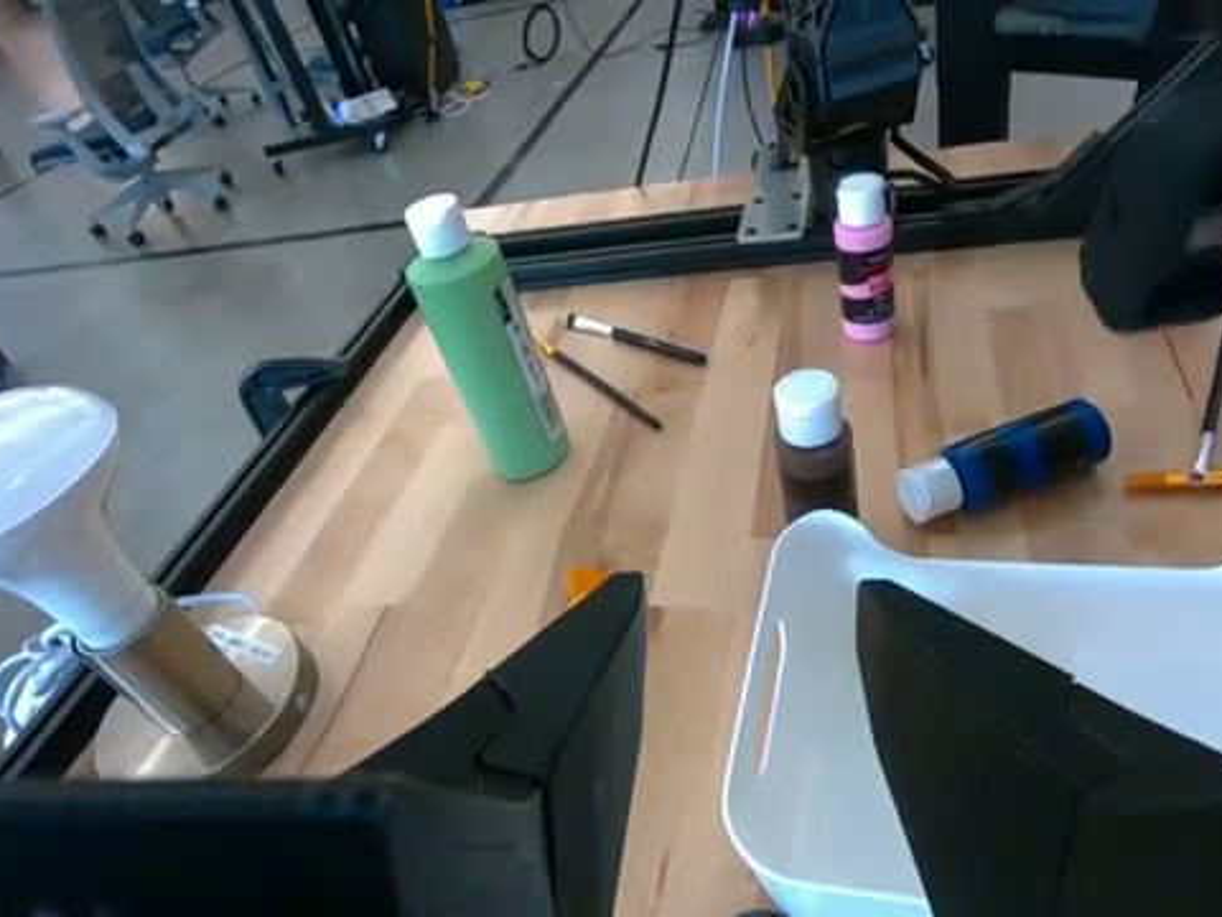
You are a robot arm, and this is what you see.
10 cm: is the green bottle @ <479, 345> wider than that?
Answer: no
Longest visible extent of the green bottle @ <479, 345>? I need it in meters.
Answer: ~0.166 m
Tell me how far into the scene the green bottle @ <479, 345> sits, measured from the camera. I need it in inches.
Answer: ~16.9 in
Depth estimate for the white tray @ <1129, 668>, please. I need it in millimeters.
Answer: ~311 mm
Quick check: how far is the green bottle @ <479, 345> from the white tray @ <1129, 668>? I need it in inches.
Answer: ~13.0 in
